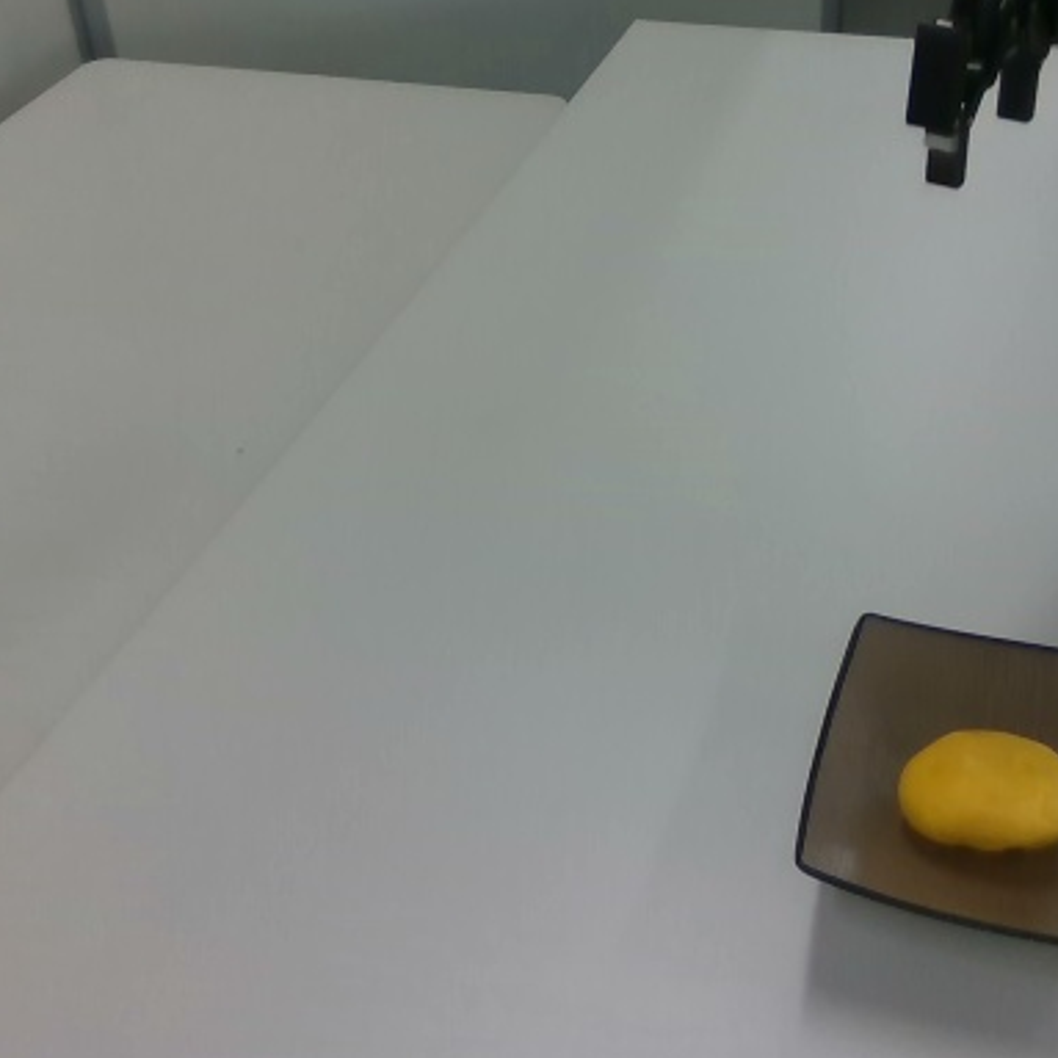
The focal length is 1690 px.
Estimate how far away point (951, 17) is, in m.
0.916
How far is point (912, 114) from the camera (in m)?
0.925
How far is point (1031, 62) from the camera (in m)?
0.996
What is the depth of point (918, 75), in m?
0.913
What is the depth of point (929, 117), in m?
0.923
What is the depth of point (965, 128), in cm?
93.5
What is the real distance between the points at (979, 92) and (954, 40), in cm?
4.9
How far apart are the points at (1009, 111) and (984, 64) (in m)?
0.103
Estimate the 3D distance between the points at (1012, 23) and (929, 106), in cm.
6.1
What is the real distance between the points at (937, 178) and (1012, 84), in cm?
10.1
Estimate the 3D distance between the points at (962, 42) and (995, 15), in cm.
4.2
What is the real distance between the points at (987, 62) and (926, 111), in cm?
4.3
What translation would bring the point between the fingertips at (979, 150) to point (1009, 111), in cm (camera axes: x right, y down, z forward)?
2.5, -2.8, 2.4
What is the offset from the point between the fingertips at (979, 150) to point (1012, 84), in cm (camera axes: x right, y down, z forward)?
2.3, -4.2, 1.3
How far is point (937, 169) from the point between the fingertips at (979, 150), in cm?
5.5
